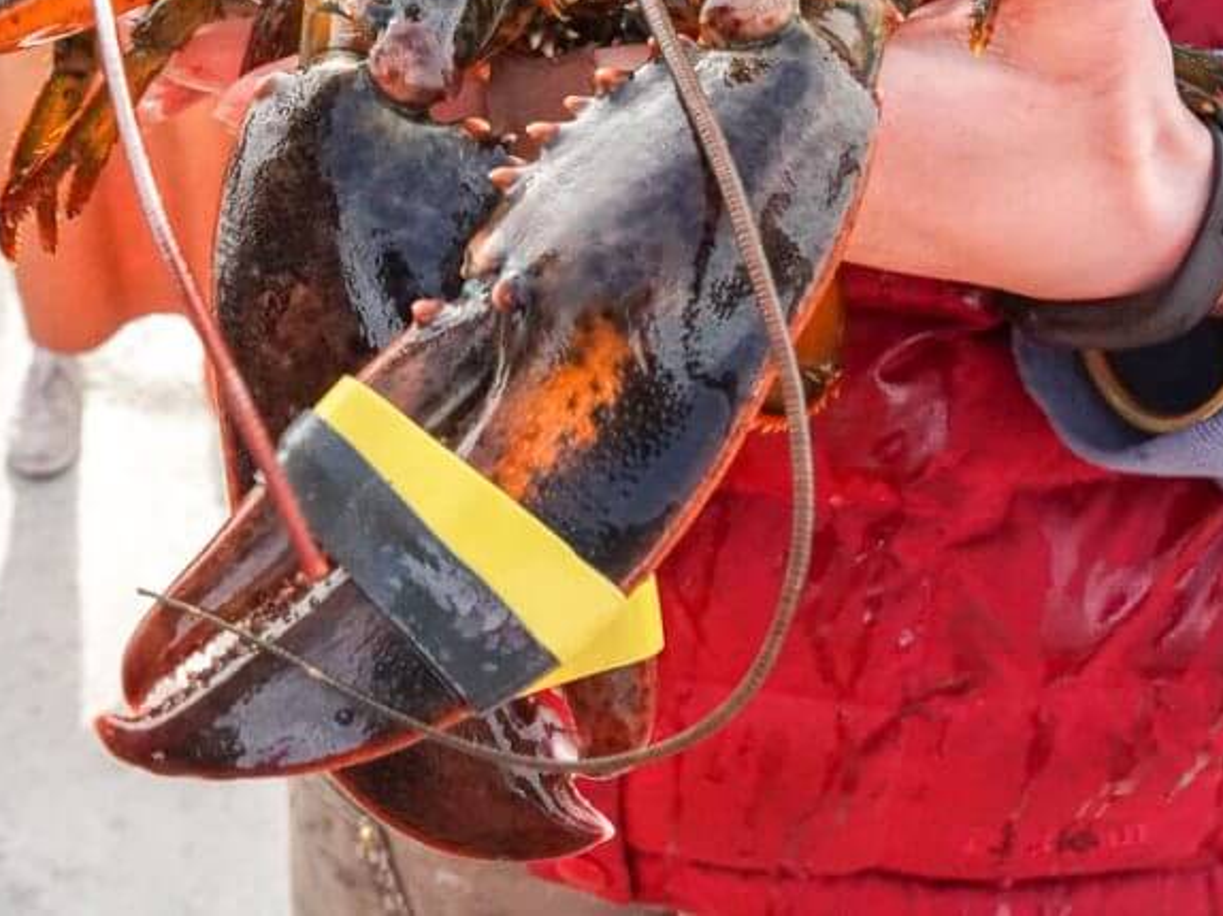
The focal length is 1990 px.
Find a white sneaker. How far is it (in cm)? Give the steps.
Location: (47, 418)
Edges: (37, 480), (58, 356)
Span in pixels = √((58 - 37)² + (480 - 356)²) = 126 px
True span ≈ 14.6 cm
Depth = focal length · true span / span in pixels = 1990 · 14.6 / 126 = 230.6 cm
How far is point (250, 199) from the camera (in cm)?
67.6
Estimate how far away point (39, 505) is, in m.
2.225
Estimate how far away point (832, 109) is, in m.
0.616
